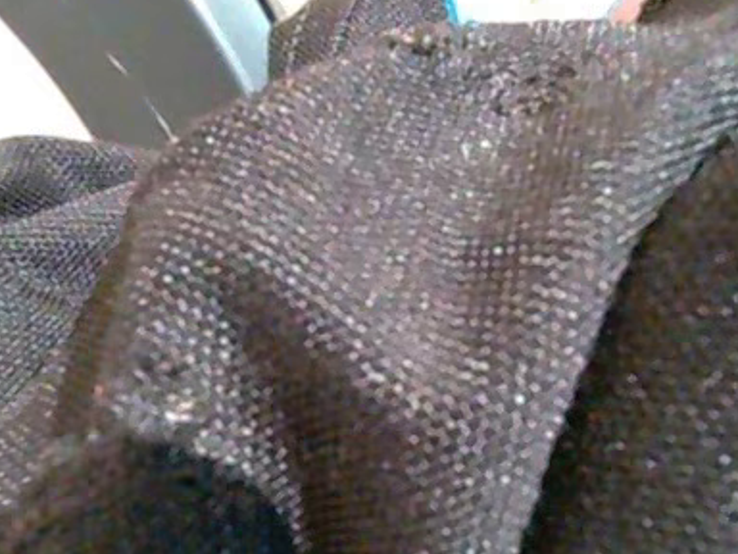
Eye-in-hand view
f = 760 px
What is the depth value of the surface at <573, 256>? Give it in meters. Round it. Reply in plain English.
From the viewpoint of this photo, the surface at <573, 256> is 0.06 m away.
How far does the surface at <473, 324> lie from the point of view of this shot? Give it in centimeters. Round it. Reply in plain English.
The estimated depth of the surface at <473, 324> from the camera is 6 cm.
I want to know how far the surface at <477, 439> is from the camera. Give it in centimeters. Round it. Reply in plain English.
The surface at <477, 439> is at a depth of 6 cm.
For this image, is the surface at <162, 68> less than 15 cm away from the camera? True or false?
False
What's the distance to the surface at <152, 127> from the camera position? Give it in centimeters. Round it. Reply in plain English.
In camera coordinates, the surface at <152, 127> has a depth of 19 cm.
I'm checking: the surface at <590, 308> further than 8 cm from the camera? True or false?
False
